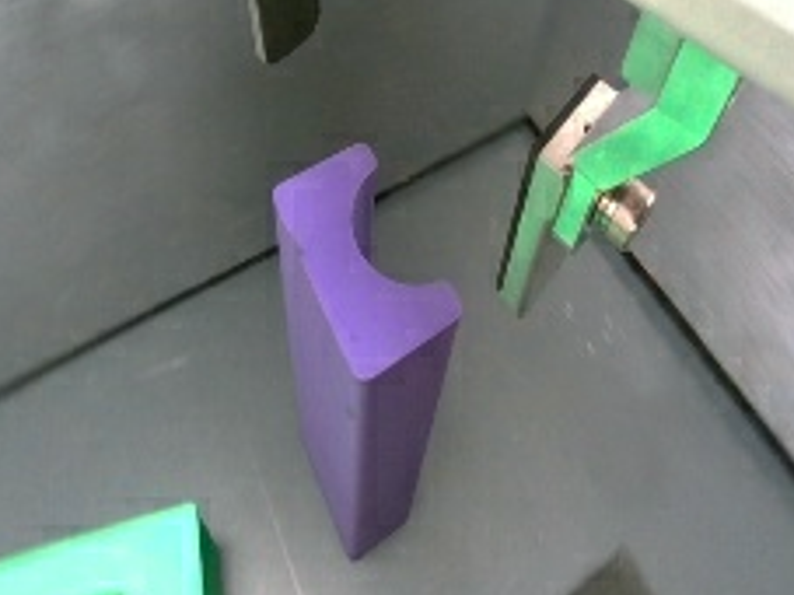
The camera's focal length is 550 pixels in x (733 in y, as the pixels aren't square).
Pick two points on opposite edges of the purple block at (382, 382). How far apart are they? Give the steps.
True span: about 14.7 cm
Edges: (353, 149), (400, 524)
Span in pixels = sqrt((400 - 353)^2 + (524 - 149)^2) = 378 px
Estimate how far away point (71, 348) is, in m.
0.302
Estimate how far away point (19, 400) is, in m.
0.296
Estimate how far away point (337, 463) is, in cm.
21.3
